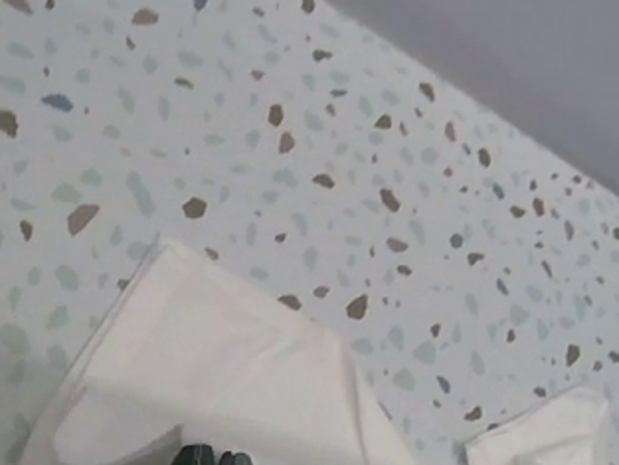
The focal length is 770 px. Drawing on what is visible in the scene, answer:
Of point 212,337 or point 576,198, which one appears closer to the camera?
point 212,337

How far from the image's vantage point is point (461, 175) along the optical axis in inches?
26.84

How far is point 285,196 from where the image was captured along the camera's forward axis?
56.7cm

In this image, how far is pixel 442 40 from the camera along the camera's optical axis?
718 millimetres

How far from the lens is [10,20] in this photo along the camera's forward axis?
0.50 metres

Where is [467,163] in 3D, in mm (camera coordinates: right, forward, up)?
(136, 692, 58)

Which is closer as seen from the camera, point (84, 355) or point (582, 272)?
point (84, 355)

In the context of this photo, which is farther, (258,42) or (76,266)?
(258,42)

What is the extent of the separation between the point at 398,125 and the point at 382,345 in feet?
0.64

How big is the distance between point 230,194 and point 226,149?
3.5 centimetres

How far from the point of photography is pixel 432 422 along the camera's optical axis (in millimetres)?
563

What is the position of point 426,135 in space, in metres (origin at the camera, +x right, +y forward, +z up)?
(0.098, 0.676, 0.080)

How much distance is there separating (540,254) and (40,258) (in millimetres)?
443

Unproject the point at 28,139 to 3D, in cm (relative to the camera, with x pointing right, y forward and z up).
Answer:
(-17.3, 47.4, 5.7)

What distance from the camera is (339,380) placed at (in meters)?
0.53

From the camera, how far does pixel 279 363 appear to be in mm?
511

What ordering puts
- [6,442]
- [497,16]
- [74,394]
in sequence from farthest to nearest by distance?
[497,16] → [74,394] → [6,442]

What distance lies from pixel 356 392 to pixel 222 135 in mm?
205

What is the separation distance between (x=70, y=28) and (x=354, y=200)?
23.7 centimetres

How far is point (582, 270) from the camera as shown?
2.380 ft

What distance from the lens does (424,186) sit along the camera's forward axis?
651 millimetres

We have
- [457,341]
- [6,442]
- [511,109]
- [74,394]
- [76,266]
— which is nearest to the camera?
[6,442]

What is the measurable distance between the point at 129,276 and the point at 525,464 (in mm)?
341
